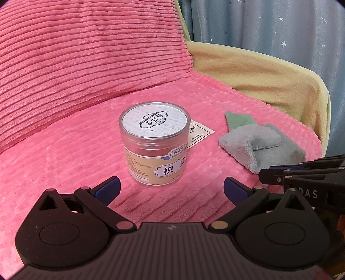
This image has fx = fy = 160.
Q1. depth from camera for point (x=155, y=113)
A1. ~203 millimeters.

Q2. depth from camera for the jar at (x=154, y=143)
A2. ~164 millimeters.

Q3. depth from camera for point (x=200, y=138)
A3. ~294 millimeters.

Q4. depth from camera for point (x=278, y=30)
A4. ~414 millimeters.

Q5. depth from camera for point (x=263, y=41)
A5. ~480 millimeters.

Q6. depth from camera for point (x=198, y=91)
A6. ~477 millimeters.

